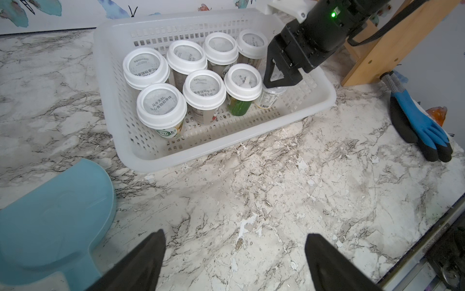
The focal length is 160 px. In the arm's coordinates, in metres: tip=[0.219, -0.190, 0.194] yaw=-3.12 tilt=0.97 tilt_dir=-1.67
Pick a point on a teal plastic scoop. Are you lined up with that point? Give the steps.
Teal plastic scoop: at (50, 214)
Spot straight below the gripper: (214, 241)
Offset right in the image ≈ -0.237 m
Offset up in the image ≈ 0.032 m
Image right, in the arm's axes = (cos(yaw), sin(yaw)) = (cos(-3.12), sin(-3.12)) = (-1.000, -0.022)
Image up, in the arm's axes = (-sin(yaw), cos(yaw)) = (0.022, -1.000)
Move = offset right × image right + offset up × image up = -0.237 × (-1.000, -0.022) + 0.032 × (0.022, -1.000) = (0.238, -0.027) m
Goal = tip + move = (0.219, -0.190) + (0.238, -0.027) = (0.457, -0.217) m
Length of the move = √(0.238² + (-0.027)²) = 0.240 m
Lined up (within 0.02 m)? 0.240 ≥ 0.02, so no
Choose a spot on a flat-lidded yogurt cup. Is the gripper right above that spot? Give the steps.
Flat-lidded yogurt cup: at (270, 96)
Spot straight below the gripper: (214, 241)
Offset right in the image ≈ 0.094 m
Offset up in the image ≈ 0.238 m
Image right, in the arm's axes = (cos(yaw), sin(yaw)) = (cos(-3.12), sin(-3.12)) = (-1.000, -0.022)
Image up, in the arm's axes = (-sin(yaw), cos(yaw)) = (0.022, -1.000)
Move = offset right × image right + offset up × image up = 0.094 × (-1.000, -0.022) + 0.238 × (0.022, -1.000) = (-0.089, -0.240) m
Goal = tip + move = (0.219, -0.190) + (-0.089, -0.240) = (0.130, -0.430) m
Length of the move = √((-0.089)² + (-0.240)²) = 0.256 m
Lined up (within 0.02 m)? 0.256 ≥ 0.02, so no
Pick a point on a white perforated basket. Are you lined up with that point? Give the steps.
White perforated basket: at (324, 101)
Spot straight below the gripper: (214, 241)
Offset right in the image ≈ 0.166 m
Offset up in the image ≈ 0.194 m
Image right, in the arm's axes = (cos(yaw), sin(yaw)) = (cos(-3.12), sin(-3.12)) = (-1.000, -0.022)
Image up, in the arm's axes = (-sin(yaw), cos(yaw)) = (0.022, -1.000)
Move = offset right × image right + offset up × image up = 0.166 × (-1.000, -0.022) + 0.194 × (0.022, -1.000) = (-0.162, -0.198) m
Goal = tip + move = (0.219, -0.190) + (-0.162, -0.198) = (0.057, -0.388) m
Length of the move = √((-0.162)² + (-0.198)²) = 0.256 m
Lined up (within 0.02 m)? 0.256 ≥ 0.02, so no
